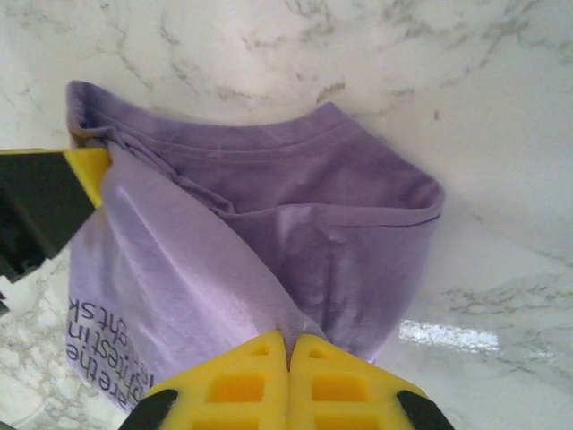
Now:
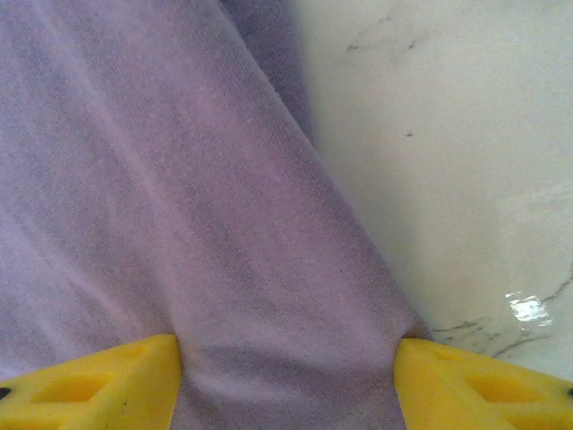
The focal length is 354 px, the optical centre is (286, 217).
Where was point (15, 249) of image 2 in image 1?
out of view
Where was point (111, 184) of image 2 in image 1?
out of view
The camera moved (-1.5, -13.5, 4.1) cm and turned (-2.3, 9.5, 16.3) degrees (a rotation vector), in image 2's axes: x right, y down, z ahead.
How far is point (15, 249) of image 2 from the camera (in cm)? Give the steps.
Match in image 1: out of view, so can't triangulate
Depth by eye: about 10.2 cm
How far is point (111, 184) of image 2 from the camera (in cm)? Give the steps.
Match in image 1: out of view, so can't triangulate
Depth by eye: about 9.2 cm
